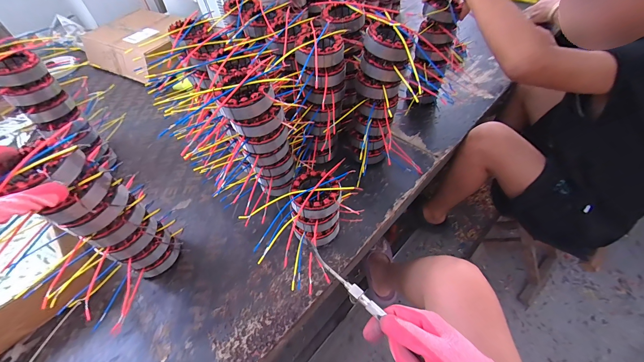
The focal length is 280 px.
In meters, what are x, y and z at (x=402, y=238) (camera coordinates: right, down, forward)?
(0.267, 0.189, 0.918)

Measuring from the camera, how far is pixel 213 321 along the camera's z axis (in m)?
0.45

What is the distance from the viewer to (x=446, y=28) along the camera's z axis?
63.1 centimetres

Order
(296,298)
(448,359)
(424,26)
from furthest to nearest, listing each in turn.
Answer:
(424,26), (296,298), (448,359)

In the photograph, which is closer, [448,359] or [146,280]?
[448,359]

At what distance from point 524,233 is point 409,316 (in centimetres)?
72.6

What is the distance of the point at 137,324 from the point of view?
0.45 metres

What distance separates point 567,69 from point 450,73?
0.903ft

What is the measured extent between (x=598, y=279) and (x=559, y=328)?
0.803ft

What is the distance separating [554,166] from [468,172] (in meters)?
0.18

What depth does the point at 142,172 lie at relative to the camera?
2.285 feet

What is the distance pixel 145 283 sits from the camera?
50.1cm

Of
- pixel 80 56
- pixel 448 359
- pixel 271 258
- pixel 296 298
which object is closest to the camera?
pixel 448 359

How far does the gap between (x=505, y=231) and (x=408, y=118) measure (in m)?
0.69

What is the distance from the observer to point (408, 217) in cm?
90.0

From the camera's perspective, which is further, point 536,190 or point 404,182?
point 536,190

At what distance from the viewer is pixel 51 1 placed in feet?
4.61

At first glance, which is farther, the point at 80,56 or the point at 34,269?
the point at 80,56

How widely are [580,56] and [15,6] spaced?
2.18m

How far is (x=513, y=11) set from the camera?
455 millimetres

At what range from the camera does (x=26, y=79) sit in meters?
0.52

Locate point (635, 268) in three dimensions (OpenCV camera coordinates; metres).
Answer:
(1.052, 0.295, 0.935)

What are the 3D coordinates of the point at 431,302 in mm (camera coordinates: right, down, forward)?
(182, 202, 463)
